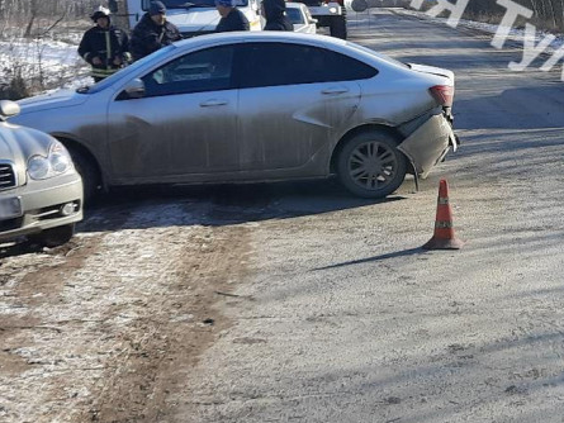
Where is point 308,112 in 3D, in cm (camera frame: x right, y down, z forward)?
(26, -95, 994)

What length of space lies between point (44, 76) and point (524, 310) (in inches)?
761

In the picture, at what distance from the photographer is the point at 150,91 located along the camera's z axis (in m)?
10.1

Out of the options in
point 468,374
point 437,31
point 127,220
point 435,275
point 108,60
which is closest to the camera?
point 468,374

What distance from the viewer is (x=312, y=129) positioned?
9971 millimetres

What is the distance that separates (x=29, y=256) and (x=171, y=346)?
2780 mm

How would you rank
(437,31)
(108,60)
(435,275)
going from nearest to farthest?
1. (435,275)
2. (108,60)
3. (437,31)

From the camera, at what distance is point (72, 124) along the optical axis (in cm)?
1008

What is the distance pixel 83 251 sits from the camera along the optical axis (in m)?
8.73

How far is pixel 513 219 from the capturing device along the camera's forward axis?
354 inches

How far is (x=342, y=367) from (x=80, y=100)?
5353 millimetres

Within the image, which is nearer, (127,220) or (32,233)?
(32,233)

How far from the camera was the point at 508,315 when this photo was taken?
6281mm

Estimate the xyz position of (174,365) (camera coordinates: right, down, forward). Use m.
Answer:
(-0.58, 0.85, 5.93)

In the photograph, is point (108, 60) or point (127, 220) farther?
point (108, 60)

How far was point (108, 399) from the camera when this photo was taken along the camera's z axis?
17.9 feet

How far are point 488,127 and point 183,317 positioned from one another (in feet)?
29.8

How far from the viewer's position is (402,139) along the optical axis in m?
9.96

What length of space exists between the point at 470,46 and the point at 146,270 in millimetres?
28959

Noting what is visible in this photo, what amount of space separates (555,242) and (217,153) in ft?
11.5

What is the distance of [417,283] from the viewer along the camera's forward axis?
718 centimetres

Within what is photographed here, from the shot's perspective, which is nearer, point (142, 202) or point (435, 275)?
point (435, 275)

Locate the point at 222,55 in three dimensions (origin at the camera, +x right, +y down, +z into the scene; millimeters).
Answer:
(-549, -1503, 10087)
